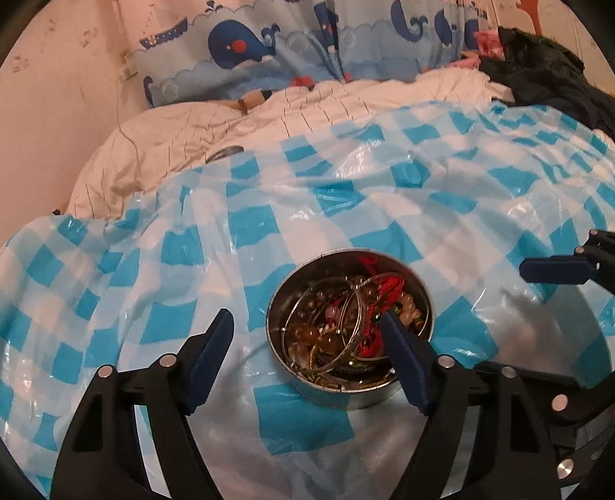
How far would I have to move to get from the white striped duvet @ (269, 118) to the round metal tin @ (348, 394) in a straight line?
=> 691 mm
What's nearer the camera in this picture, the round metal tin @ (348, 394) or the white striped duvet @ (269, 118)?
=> The round metal tin
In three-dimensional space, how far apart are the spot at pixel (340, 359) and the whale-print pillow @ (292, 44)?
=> 966 mm
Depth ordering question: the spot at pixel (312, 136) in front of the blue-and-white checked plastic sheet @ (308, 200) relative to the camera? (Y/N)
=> N
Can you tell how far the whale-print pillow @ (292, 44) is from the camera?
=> 639 mm
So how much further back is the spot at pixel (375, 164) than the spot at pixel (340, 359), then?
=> 182 mm
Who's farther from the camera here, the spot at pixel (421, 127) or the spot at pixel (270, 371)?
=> The spot at pixel (421, 127)
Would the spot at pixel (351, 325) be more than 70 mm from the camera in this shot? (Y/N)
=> Y
